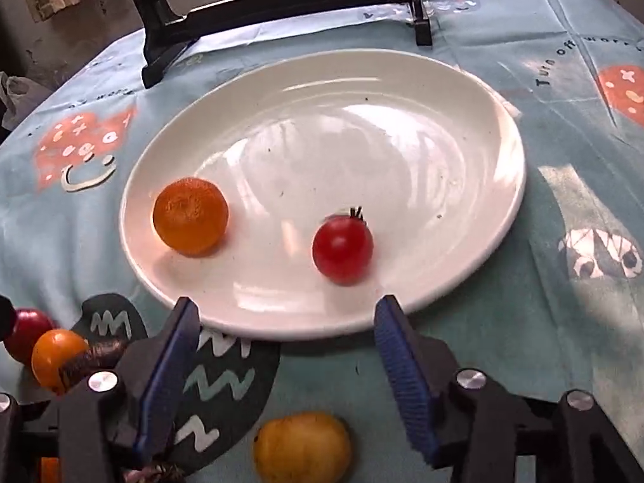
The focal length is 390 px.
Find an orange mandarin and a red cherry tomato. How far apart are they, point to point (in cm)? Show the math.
Orange mandarin: at (190, 216), depth ≈ 21.5 cm
Red cherry tomato: at (342, 247), depth ≈ 17.9 cm
Offset in the image plane ≈ 8.2 cm
Depth offset = 21.5 − 17.9 = 3.6 cm
Straight-line distance = √(offset in the image plane² + depth offset²) = √(8.2² + 3.6²) = 9.0 cm
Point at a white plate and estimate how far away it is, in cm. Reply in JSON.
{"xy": [422, 96], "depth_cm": 27.5}
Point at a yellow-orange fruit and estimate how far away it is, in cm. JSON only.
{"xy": [302, 454], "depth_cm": 11.8}
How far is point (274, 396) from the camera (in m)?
0.166
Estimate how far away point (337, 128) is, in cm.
28.7
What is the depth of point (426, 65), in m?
0.275
